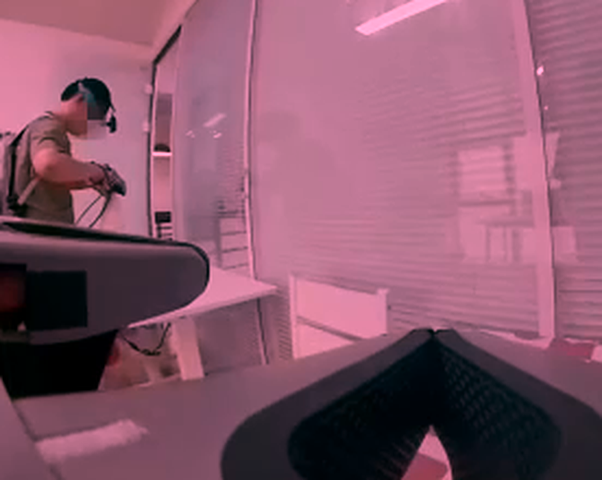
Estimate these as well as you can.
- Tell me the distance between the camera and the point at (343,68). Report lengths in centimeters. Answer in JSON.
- {"result_cm": 82.9}
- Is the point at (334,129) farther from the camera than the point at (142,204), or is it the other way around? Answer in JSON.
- {"result": "point at (142,204)"}
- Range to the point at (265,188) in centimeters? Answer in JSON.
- {"result_cm": 120.5}
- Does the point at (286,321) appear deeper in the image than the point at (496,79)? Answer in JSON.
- {"result": true}
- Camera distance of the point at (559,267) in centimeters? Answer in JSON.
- {"result_cm": 46.2}
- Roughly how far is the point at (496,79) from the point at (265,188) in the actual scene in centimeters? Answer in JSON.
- {"result_cm": 86.6}
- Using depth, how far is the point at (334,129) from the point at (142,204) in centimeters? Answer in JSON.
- {"result_cm": 235.5}
